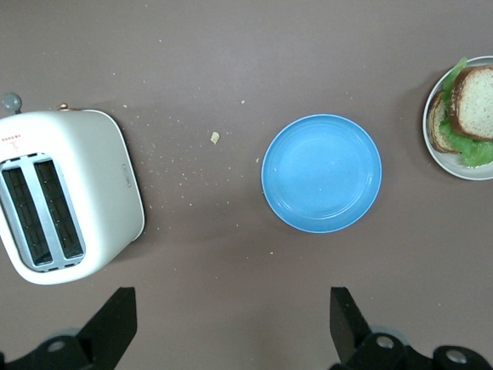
Would a 10 centimeters slot accommodate the blue plate widthwise? Reply YES or NO.
=> NO
Give the depth of the bread slice near (x=487, y=93) relative to the camera. Measure in cm. Digits only.
=> 48.3
